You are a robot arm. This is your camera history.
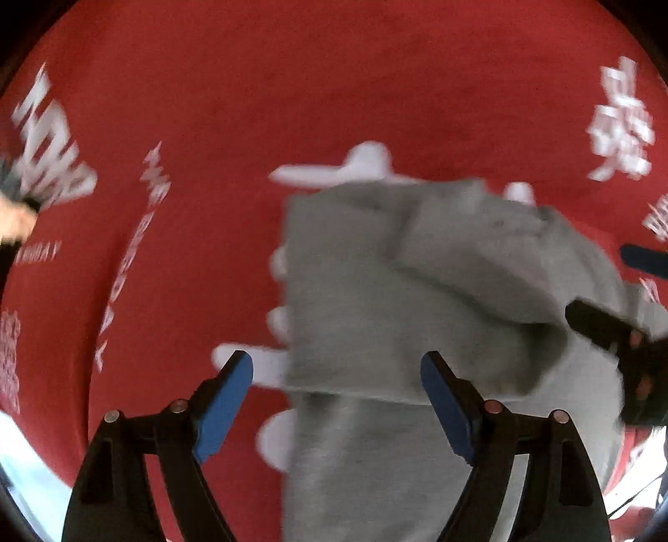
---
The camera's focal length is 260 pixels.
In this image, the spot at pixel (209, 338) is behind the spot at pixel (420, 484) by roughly 2.2 inches.
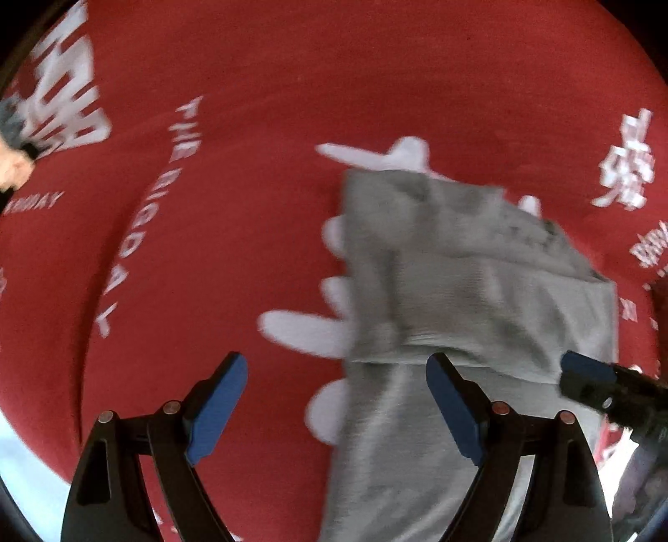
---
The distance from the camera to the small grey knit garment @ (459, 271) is 6.8 inches.
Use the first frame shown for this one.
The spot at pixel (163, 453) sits 2.1 inches from the camera.
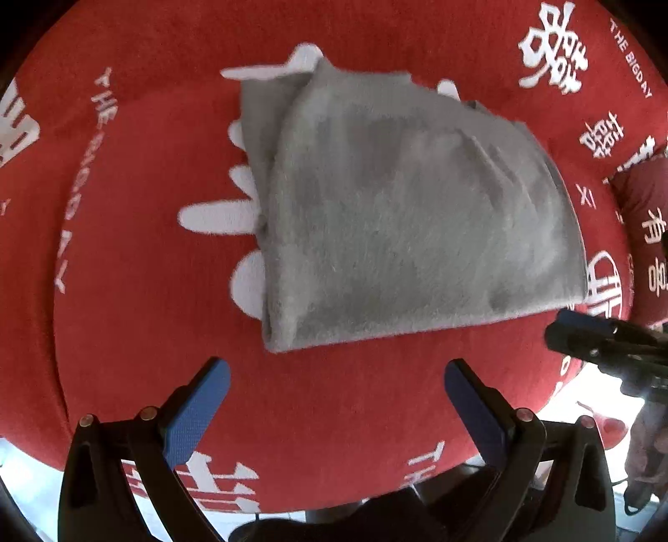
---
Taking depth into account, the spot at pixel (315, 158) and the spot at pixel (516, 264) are 8.3 inches apart.
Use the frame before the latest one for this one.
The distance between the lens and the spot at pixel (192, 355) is 6.4 inches.
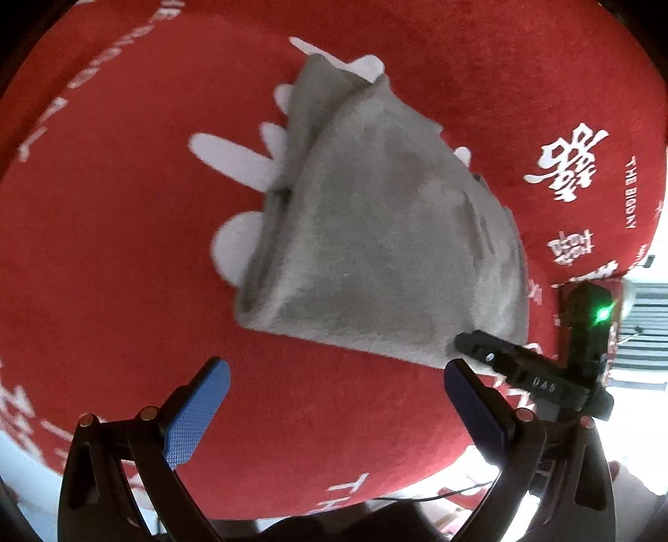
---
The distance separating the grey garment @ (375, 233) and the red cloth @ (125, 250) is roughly 6.2 inches.
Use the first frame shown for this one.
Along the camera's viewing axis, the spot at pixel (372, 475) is 6.0 inches out.
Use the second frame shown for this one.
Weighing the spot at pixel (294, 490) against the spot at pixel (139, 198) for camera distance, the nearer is the spot at pixel (294, 490).
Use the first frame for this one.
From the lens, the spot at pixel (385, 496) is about 5.6 inches away.
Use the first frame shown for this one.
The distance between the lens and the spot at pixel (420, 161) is 9.4 inches.
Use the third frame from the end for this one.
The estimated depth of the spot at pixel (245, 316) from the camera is 7.0 inches.
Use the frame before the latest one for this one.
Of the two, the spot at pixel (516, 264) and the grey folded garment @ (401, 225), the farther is the spot at pixel (516, 264).
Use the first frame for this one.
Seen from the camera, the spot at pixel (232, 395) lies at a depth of 3.7 inches.
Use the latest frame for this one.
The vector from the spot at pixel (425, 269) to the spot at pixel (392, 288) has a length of 1.6 inches.
